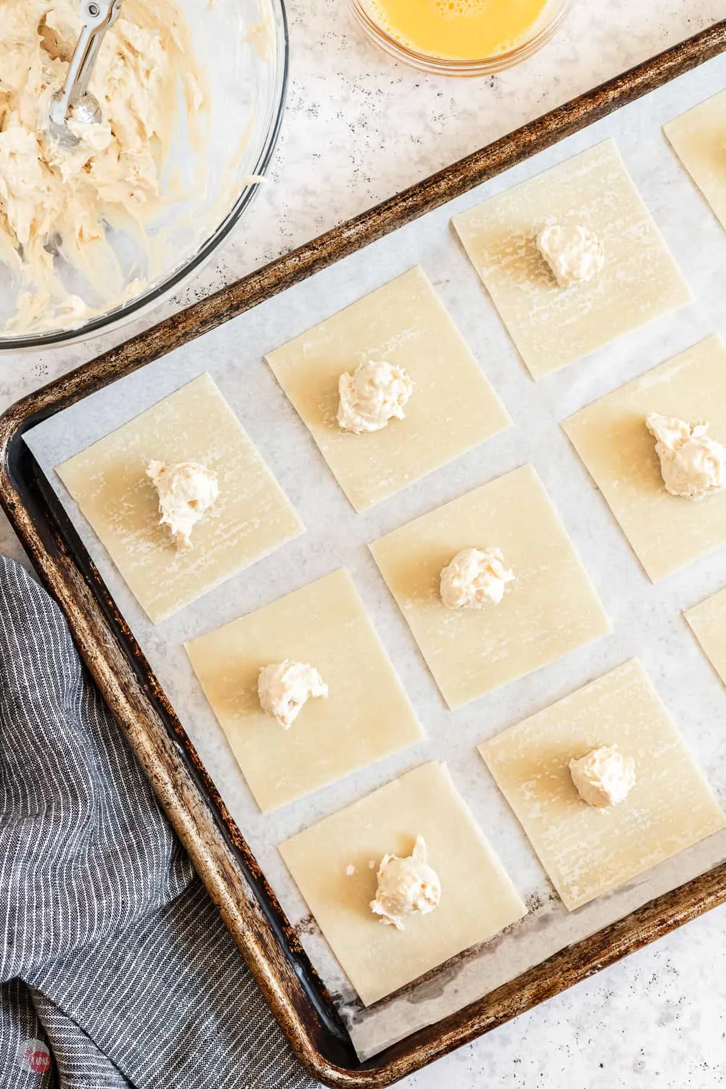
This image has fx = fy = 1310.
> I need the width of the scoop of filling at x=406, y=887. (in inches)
1.2
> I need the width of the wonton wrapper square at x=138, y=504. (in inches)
3.4
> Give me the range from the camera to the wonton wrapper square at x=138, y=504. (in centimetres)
61.1
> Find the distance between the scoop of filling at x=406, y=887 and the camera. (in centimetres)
59.2
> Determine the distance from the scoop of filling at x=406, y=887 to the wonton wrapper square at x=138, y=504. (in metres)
0.214
